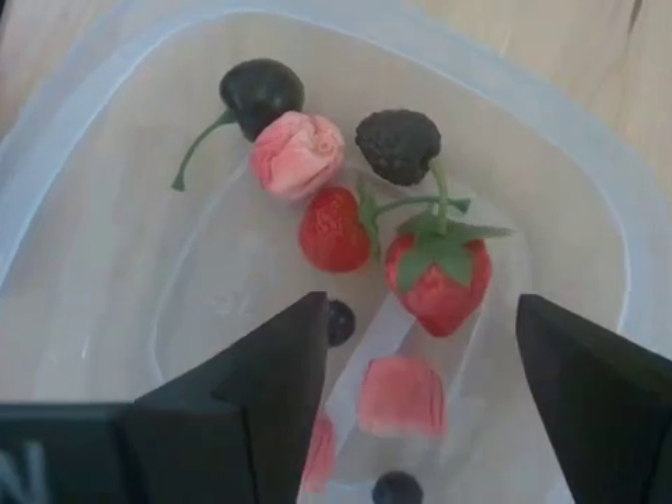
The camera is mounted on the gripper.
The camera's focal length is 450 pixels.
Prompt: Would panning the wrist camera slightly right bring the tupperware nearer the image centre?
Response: no

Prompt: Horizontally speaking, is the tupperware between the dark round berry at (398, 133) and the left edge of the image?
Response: yes

